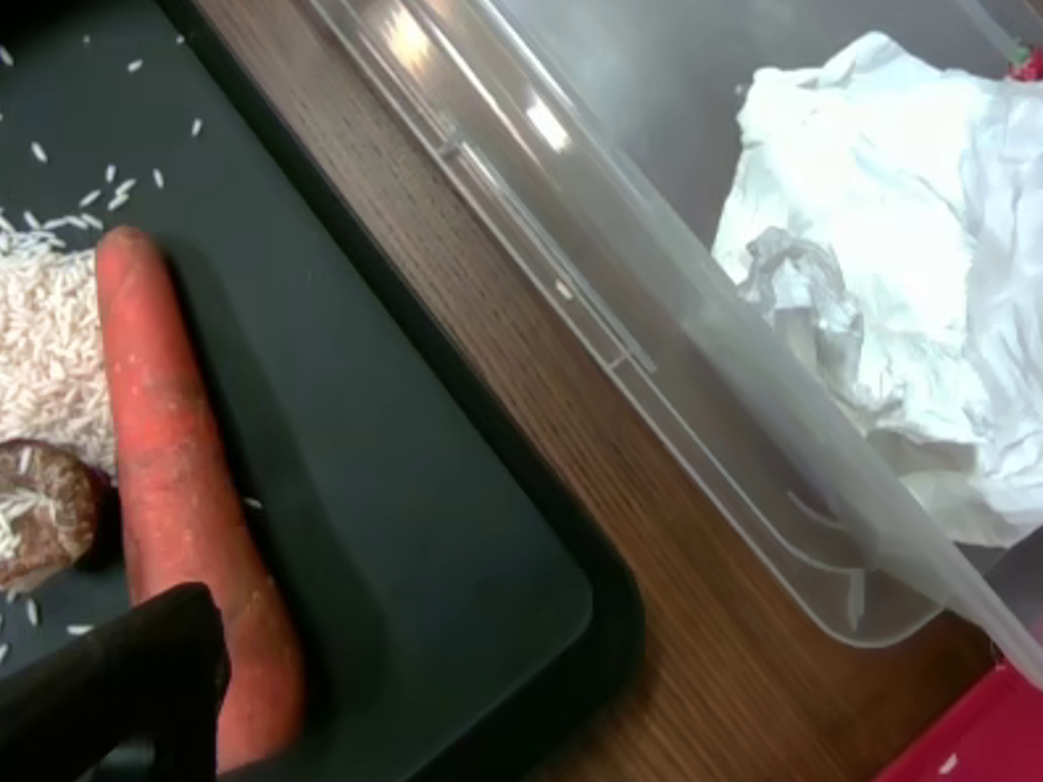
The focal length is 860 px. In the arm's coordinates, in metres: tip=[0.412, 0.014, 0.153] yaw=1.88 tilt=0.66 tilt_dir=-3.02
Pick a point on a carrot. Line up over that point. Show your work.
Carrot: pixel (185, 472)
Where the gripper would land: (566, 544)
Gap right in the picture ≈ -0.100 m
Gap up in the picture ≈ 0.020 m
Picture right, in the arm's axes = (cos(yaw), sin(yaw)) = (cos(1.88), sin(1.88)) = (-0.304, 0.953)
Picture up, in the arm's axes = (-sin(yaw), cos(yaw)) = (-0.953, -0.304)
Move = gap right * picture right + gap up * picture up = -0.100 * (-0.304, 0.953) + 0.020 * (-0.953, -0.304) = (0.011, -0.101) m
Goal = tip + move = (0.412, 0.014) + (0.011, -0.101) = (0.423, -0.087) m
Distance to move = sqrt(0.011^2 + (-0.101)^2) = 0.102 m
Lined up before moving (within 0.02 m)? 0.102 >= 0.02, so no
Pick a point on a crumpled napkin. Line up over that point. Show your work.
Crumpled napkin: pixel (936, 304)
Where the gripper would land: (566, 544)
Gap right in the picture ≈ 0.088 m
Gap up in the picture ≈ 0.062 m
Picture right, in the arm's axes = (cos(yaw), sin(yaw)) = (cos(1.88), sin(1.88)) = (-0.304, 0.953)
Picture up, in the arm's axes = (-sin(yaw), cos(yaw)) = (-0.953, -0.304)
Move = gap right * picture right + gap up * picture up = 0.088 * (-0.304, 0.953) + 0.062 * (-0.953, -0.304) = (-0.086, 0.065) m
Goal = tip + move = (0.412, 0.014) + (-0.086, 0.065) = (0.326, 0.079) m
Distance to move = sqrt((-0.086)^2 + 0.065^2) = 0.108 m
Lined up before moving (within 0.02 m)? 0.108 >= 0.02, so no
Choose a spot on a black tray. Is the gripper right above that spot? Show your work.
Black tray: pixel (435, 509)
Where the gripper would land: (566, 544)
Gap right in the picture ≈ -0.039 m
Gap up in the picture ≈ 0.010 m
Picture right, in the arm's axes = (cos(yaw), sin(yaw)) = (cos(1.88), sin(1.88)) = (-0.304, 0.953)
Picture up, in the arm's axes = (-sin(yaw), cos(yaw)) = (-0.953, -0.304)
Move = gap right * picture right + gap up * picture up = -0.039 * (-0.304, 0.953) + 0.010 * (-0.953, -0.304) = (0.002, -0.040) m
Goal = tip + move = (0.412, 0.014) + (0.002, -0.040) = (0.414, -0.026) m
Distance to move = sqrt(0.002^2 + (-0.040)^2) = 0.040 m
Lined up (within 0.02 m)? 0.040 >= 0.02, so no
